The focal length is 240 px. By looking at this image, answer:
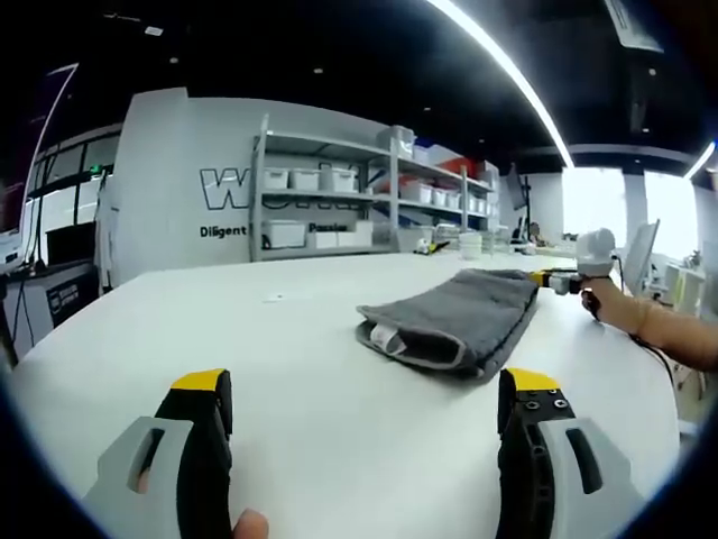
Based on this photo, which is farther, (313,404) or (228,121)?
(228,121)

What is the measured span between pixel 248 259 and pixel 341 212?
1303mm

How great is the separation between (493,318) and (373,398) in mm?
191

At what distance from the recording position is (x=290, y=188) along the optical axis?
88.05 inches

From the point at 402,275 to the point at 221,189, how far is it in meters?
2.372

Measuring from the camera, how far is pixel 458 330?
235 millimetres

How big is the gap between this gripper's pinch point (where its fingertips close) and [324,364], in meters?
0.105

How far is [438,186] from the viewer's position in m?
3.969

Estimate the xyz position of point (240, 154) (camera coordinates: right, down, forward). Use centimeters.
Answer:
(-137.2, -128.2, 218.5)

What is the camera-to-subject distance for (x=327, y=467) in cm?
9.5

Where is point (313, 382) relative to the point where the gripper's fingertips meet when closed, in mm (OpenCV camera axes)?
(-40, 46, 59)

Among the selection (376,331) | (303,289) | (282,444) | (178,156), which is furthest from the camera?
(178,156)

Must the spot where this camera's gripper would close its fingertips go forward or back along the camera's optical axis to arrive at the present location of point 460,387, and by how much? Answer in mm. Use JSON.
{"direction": "forward", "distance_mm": 42}

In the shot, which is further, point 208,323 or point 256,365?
point 208,323

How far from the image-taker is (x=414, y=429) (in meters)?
0.126

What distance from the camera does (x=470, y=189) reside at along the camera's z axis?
13.627 feet

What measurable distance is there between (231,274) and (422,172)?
10.618 ft

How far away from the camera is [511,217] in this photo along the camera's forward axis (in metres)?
4.647

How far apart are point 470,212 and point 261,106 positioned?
3.475 meters

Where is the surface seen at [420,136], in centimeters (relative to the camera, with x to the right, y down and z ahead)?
(99.5, -230.5, 359.9)

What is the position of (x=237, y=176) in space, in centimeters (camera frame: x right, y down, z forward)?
(-138.6, -101.3, 221.6)

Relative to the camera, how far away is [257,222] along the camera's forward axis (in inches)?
73.62

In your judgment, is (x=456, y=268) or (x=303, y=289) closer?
(x=303, y=289)

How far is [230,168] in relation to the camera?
7.068ft

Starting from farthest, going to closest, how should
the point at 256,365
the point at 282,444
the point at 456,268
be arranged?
the point at 456,268
the point at 256,365
the point at 282,444

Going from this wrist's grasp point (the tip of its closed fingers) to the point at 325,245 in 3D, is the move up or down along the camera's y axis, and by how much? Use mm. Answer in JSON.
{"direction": "up", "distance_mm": 283}

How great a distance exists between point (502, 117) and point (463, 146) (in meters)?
1.253
